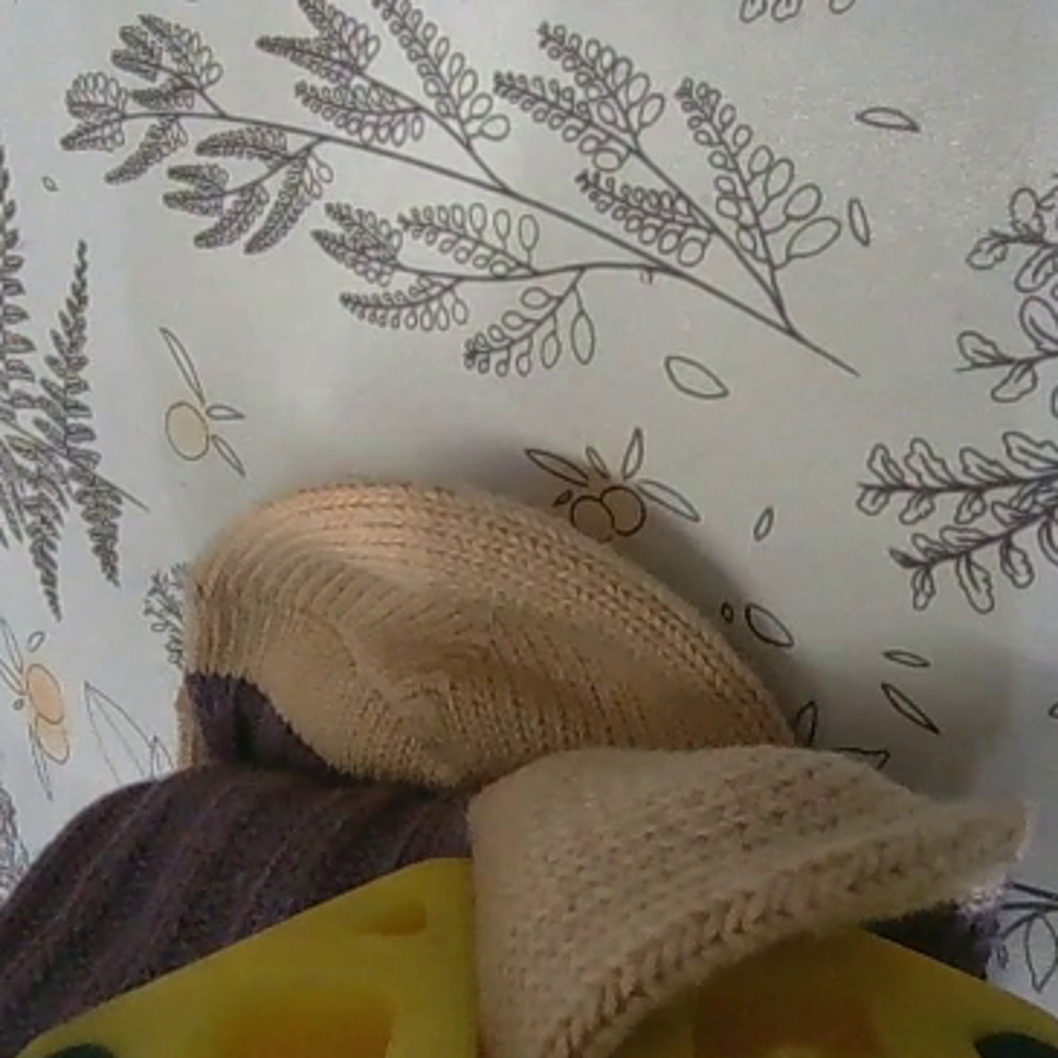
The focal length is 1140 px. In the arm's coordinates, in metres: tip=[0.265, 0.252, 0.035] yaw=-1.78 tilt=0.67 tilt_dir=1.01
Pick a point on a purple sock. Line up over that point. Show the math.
Purple sock: at (430, 642)
Spot straight below the gripper: (690, 788)
Gap right in the picture ≈ -0.020 m
Gap up in the picture ≈ 0.016 m
Picture right, in the arm's axes = (cos(yaw), sin(yaw)) = (cos(-1.78), sin(-1.78)) = (-0.208, -0.978)
Picture up, in the arm's axes = (-sin(yaw), cos(yaw)) = (0.978, -0.208)
Move = gap right × picture right + gap up × picture up = -0.020 × (-0.208, -0.978) + 0.016 × (0.978, -0.208) = (0.020, 0.016) m
Goal = tip + move = (0.265, 0.252) + (0.020, 0.016) = (0.285, 0.268) m
Length of the move = √(0.020² + 0.016²) = 0.026 m
Lined up already (within 0.02 m)? 0.026 ≥ 0.02, so no
